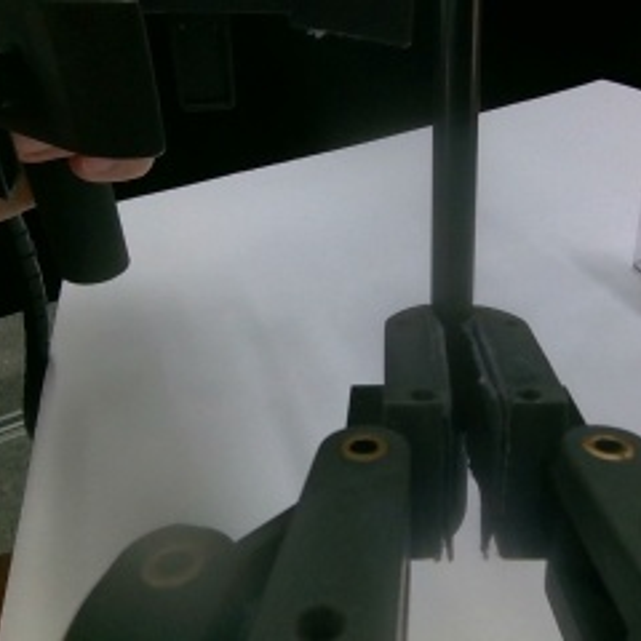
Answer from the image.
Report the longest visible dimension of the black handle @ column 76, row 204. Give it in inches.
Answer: Roughly 1.6 in.
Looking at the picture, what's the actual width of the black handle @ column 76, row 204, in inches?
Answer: Roughly 0.9 in.
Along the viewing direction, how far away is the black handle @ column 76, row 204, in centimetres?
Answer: About 18.3 cm.
